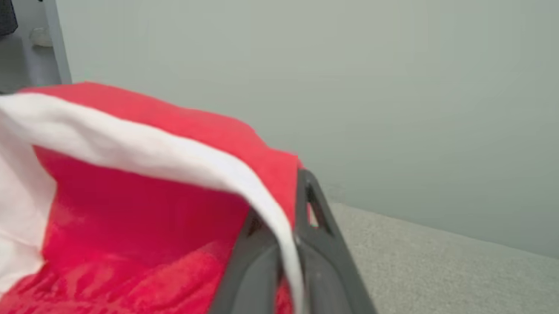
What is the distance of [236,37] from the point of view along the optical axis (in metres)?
0.531

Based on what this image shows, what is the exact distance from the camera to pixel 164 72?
596mm

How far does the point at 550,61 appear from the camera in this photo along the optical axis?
17.37 inches

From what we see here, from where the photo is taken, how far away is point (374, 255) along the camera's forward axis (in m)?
0.283

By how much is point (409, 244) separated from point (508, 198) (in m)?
0.371

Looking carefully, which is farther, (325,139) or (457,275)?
(325,139)

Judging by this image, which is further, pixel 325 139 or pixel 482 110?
pixel 325 139

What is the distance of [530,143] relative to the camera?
505mm

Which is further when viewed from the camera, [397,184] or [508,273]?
[397,184]

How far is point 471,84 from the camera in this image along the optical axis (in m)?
0.482

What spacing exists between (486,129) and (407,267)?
13.22 inches

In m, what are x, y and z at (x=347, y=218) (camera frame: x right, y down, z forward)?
(0.061, 0.055, 0.323)

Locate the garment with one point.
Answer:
(120, 227)

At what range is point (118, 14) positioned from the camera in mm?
561

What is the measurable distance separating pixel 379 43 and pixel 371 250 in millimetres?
308

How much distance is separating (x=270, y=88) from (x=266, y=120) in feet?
0.187

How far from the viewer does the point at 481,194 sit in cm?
57.1

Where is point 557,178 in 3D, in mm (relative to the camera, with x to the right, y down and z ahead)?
(424, 32, 524)
